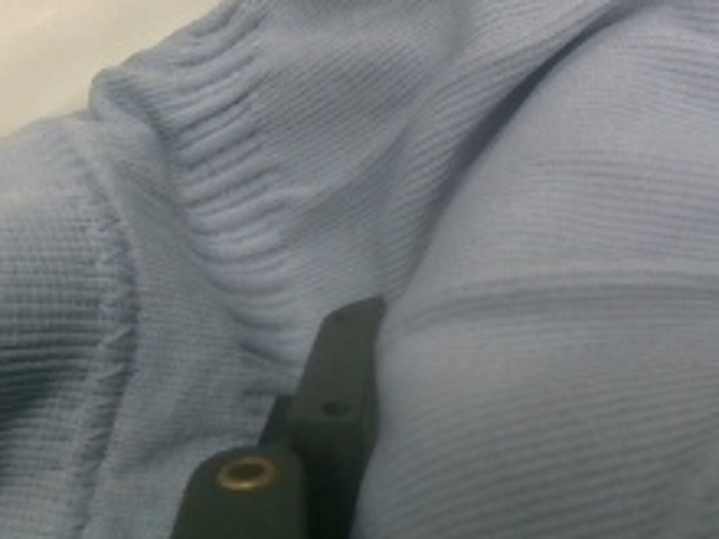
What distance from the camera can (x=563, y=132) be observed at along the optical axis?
8.6 cm

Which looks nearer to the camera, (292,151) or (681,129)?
(681,129)

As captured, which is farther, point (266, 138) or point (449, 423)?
point (266, 138)

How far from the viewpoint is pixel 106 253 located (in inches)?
3.90

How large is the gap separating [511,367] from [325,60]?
0.177 feet

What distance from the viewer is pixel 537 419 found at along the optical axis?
7.2cm

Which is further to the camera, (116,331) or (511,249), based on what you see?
(116,331)

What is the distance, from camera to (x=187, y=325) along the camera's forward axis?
110 millimetres

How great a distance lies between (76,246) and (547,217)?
0.062 m

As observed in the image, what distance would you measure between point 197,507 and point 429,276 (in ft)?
0.125

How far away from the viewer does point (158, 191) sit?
10.9 cm

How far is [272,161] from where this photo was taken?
107mm

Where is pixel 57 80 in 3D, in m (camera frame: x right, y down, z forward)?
(-0.055, -0.034, 0.136)

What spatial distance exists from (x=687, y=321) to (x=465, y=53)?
45 millimetres

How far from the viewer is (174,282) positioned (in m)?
0.108

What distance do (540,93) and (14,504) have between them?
0.308 feet

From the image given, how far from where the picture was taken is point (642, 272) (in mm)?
78

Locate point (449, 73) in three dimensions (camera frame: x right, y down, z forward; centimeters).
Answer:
(1.2, -2.6, 9.6)

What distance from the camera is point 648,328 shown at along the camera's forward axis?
76mm

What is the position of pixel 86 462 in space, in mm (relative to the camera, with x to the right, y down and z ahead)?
(-41, 29, 108)

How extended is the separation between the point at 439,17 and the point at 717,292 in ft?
0.181
